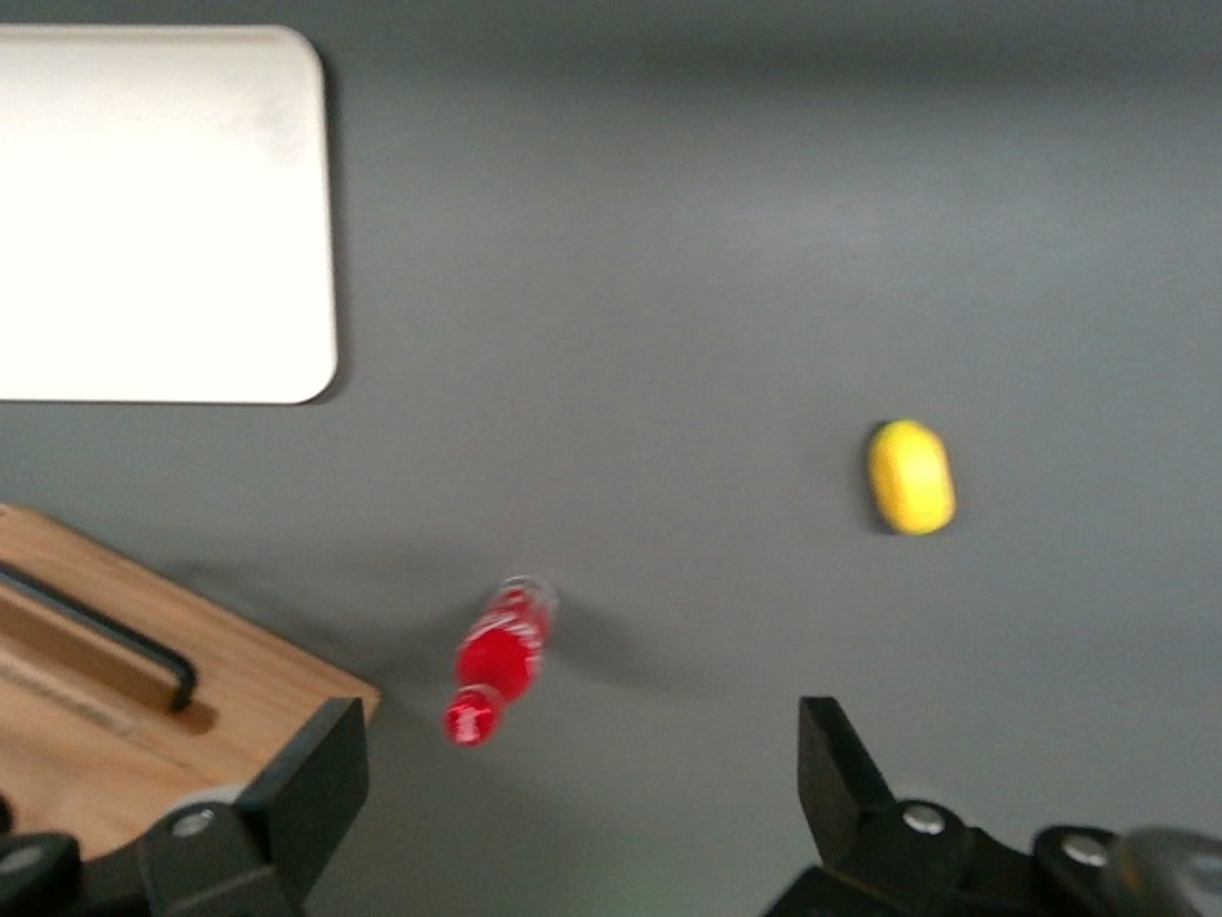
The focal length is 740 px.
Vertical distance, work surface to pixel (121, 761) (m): 0.19
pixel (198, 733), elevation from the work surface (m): 0.14
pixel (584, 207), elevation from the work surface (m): 0.00
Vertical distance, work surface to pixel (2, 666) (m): 0.16
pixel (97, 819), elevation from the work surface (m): 0.22
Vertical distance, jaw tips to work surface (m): 0.42
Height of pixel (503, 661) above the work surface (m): 0.13
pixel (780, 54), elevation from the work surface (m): 0.00
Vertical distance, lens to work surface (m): 0.56
